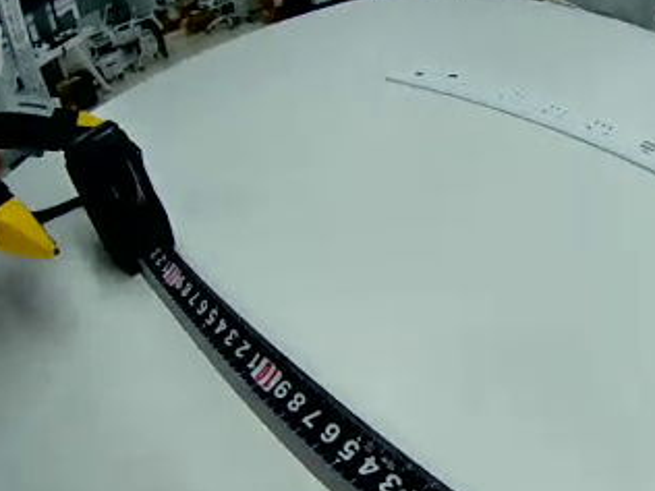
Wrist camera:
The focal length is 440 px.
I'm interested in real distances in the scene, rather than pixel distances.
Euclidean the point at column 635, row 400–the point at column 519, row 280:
0.083 m.
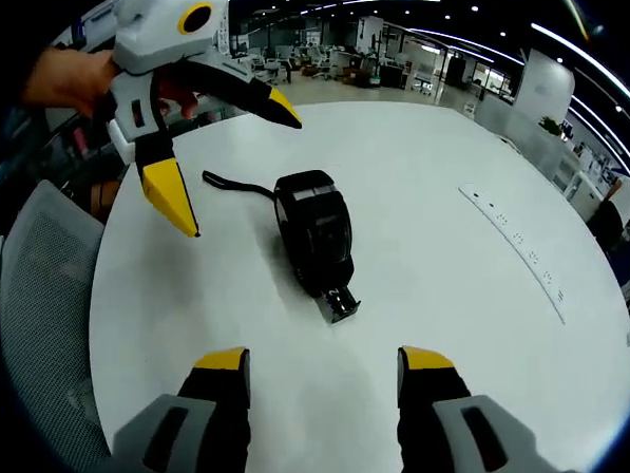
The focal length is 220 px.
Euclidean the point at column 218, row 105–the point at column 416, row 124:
0.803 m.
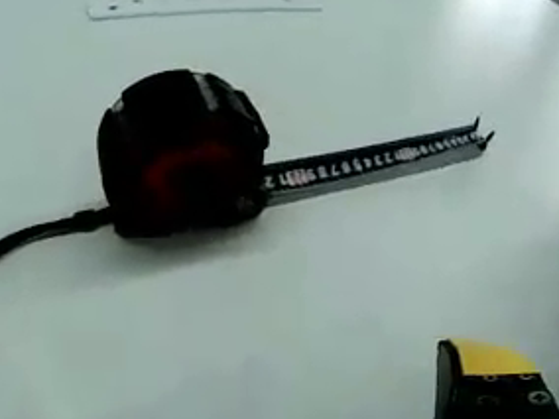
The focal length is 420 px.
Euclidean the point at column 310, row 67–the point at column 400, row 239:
0.208 m.
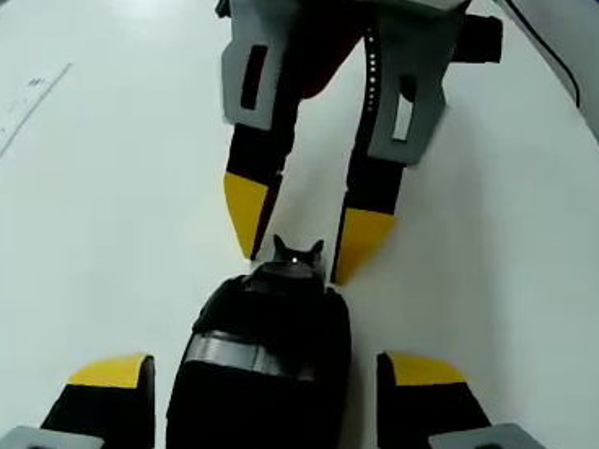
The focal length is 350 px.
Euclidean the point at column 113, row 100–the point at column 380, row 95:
0.247 m.
